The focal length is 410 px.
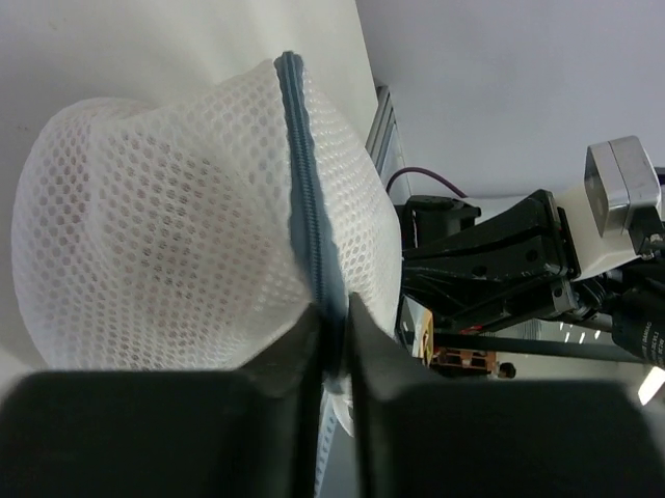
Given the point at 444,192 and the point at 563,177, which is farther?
the point at 444,192

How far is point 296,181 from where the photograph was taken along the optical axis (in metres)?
0.130

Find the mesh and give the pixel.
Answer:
[156, 228]

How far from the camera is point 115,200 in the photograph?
139 mm

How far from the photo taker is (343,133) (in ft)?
0.508

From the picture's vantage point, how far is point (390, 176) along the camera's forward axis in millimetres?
753

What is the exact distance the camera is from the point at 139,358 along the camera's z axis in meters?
0.157

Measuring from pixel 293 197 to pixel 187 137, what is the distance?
0.133 ft

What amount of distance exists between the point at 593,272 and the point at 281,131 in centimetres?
20.7

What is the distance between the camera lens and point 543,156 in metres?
0.773

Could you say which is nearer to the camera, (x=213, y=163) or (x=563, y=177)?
(x=213, y=163)

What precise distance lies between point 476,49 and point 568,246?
521mm

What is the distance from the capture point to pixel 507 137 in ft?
2.495

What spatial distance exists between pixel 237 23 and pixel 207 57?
0.054m

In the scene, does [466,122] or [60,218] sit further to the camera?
[466,122]

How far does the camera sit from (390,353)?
91 millimetres

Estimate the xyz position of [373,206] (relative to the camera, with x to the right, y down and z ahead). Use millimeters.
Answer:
(14, -18, 162)

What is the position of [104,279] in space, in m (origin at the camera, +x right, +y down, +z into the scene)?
(-0.086, 0.011, 0.148)
